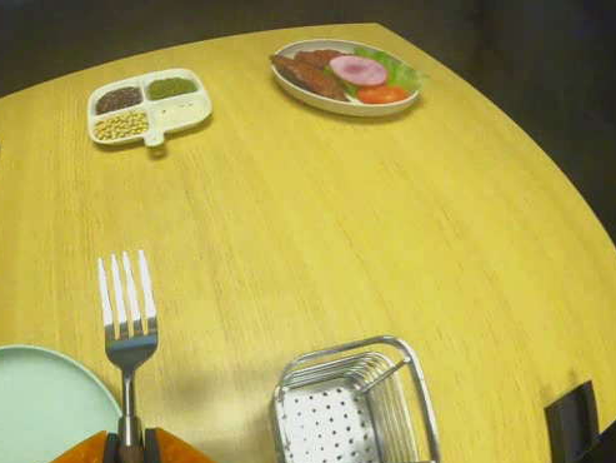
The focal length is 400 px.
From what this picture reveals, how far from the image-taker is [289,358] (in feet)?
0.958

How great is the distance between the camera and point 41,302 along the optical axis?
0.291 metres

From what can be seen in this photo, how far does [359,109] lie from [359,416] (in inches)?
14.71

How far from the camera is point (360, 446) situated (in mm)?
254

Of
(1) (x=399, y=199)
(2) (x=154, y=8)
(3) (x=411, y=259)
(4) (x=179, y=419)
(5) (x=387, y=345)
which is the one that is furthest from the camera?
(2) (x=154, y=8)

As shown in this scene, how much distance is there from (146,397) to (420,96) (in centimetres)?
54.6

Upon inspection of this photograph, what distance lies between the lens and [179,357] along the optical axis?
0.280 meters

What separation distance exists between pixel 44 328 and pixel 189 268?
141 mm

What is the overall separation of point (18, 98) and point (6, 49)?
107mm

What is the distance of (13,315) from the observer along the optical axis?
0.276 metres

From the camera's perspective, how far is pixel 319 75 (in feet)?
1.664

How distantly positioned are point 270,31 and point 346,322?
597 millimetres

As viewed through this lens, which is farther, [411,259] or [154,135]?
[154,135]

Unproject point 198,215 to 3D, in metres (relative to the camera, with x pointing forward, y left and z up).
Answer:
(0.372, 0.104, 0.017)

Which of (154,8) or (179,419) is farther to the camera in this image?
(154,8)

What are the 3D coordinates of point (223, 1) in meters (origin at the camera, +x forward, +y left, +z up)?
(0.560, 0.089, 0.437)

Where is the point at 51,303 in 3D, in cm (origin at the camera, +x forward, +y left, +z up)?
(29.2, 21.9, -7.2)

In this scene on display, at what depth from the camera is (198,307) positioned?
0.311 m

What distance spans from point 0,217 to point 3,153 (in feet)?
0.467

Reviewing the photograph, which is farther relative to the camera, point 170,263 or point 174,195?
point 174,195

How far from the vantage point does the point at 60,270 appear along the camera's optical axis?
0.315m

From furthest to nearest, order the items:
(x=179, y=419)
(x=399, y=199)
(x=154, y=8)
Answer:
1. (x=154, y=8)
2. (x=399, y=199)
3. (x=179, y=419)

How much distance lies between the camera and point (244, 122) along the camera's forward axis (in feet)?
1.548
